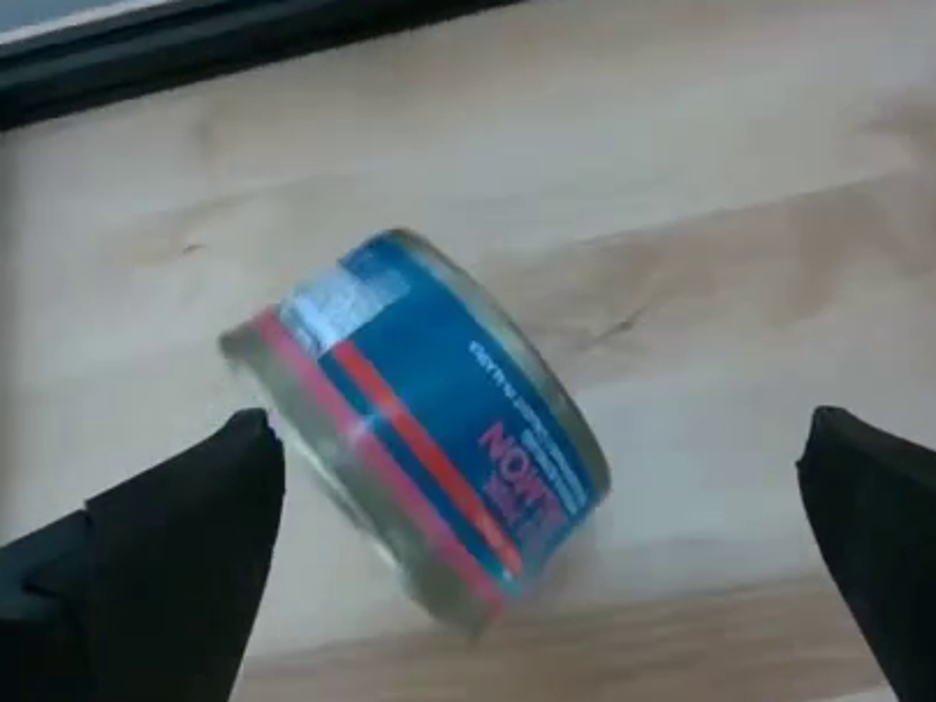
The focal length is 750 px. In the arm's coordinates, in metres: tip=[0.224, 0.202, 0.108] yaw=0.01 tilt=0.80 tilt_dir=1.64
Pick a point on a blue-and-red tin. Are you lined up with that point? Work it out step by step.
Blue-and-red tin: pixel (422, 441)
Spot straight below the gripper: (539, 488)
Gap right in the picture ≈ -0.019 m
Gap up in the picture ≈ 0.006 m
Picture right, in the arm's axes = (cos(yaw), sin(yaw)) = (cos(0.01), sin(0.01)) = (1.000, 0.010)
Picture up, in the arm's axes = (-sin(yaw), cos(yaw)) = (-0.010, 1.000)
Move = gap right × picture right + gap up × picture up = -0.019 × (1.000, 0.010) + 0.006 × (-0.010, 1.000) = (-0.019, 0.006) m
New position = tip + move = (0.224, 0.202) + (-0.019, 0.006) = (0.205, 0.208) m
Distance to move = √((-0.019)² + 0.006²) = 0.01992 m
Lined up (within 0.02 m)? 0.01992 < 0.02, so yes
